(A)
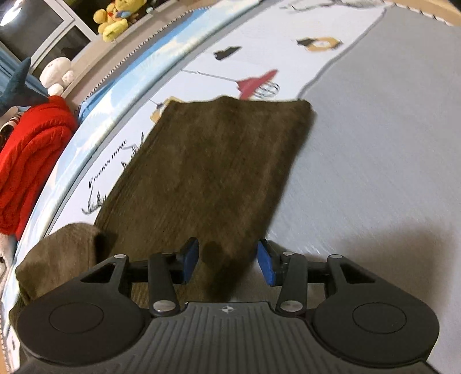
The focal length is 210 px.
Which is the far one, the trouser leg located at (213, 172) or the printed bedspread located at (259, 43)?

the printed bedspread

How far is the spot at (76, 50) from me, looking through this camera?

49.9 inches

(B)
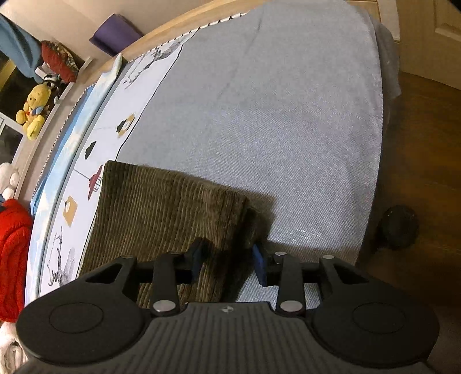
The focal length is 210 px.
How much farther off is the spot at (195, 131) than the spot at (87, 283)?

9.1 inches

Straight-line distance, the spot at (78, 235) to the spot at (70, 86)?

50.3 inches

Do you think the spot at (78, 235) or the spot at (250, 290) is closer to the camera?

the spot at (250, 290)

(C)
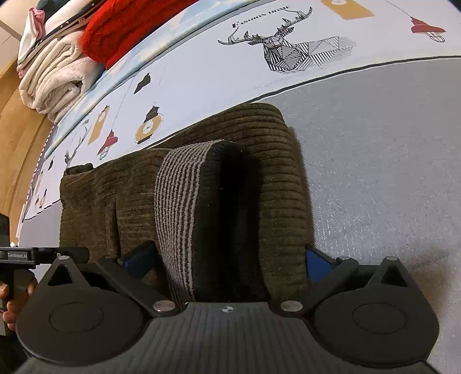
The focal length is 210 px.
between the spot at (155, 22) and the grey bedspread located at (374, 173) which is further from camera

the spot at (155, 22)

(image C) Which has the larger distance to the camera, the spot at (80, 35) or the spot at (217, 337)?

the spot at (80, 35)

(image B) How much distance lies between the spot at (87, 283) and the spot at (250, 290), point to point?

4.7 inches

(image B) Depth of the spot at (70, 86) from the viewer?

40.9 inches

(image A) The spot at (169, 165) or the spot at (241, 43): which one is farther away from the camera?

the spot at (241, 43)

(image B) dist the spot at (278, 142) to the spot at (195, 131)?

5.1 inches

